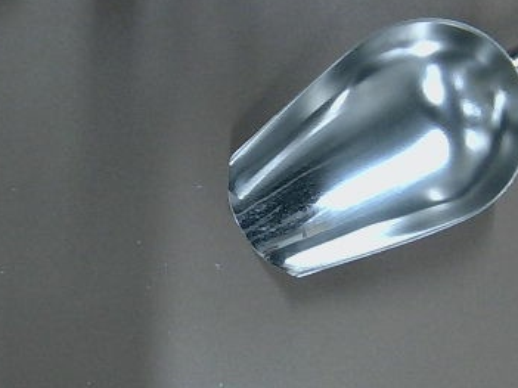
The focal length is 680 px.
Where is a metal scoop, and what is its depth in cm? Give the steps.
Location: (408, 139)
Edges: (435, 19), (504, 191)
Size in pixels = √((504 - 435)² + (191 - 19)²) = 185 px
True size ≈ 8.7 cm
Depth = focal length × true size / size in pixels = 680 × 8.7 / 185 = 32.0 cm
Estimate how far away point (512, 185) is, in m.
0.36
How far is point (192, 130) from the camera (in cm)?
36.2
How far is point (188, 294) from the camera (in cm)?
36.3
